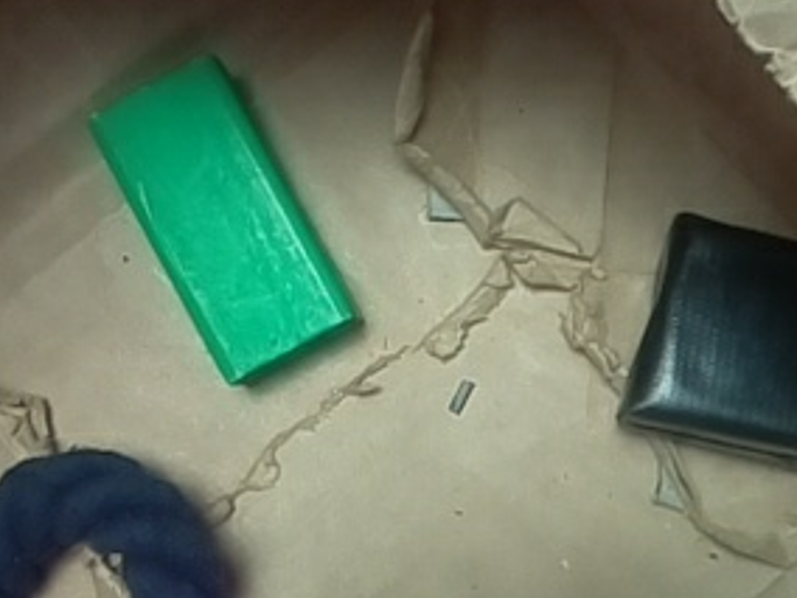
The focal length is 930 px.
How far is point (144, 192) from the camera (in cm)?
19.3
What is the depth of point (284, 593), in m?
0.20
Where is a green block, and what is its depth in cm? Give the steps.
Location: (234, 240)
Edge pixels: (150, 86), (295, 352)
Span in pixels = sqrt((295 - 150)^2 + (352 - 86)^2) = 303 px
True span: about 6.5 cm
Distance = focal length * true span / span in pixels = 930 * 6.5 / 303 = 20.0 cm
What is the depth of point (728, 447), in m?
0.21
